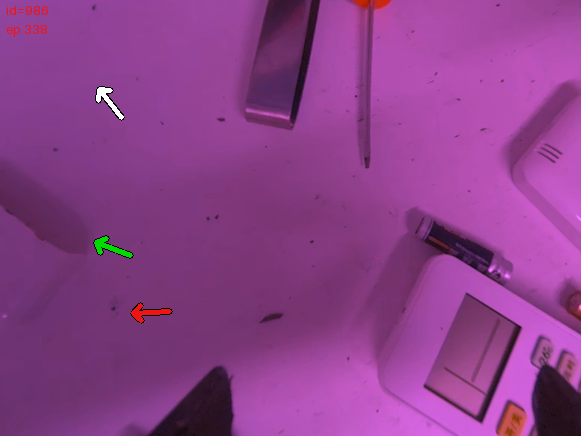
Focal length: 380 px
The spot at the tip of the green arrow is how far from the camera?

18 cm

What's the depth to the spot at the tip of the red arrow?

18 cm

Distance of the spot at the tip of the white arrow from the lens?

19 cm

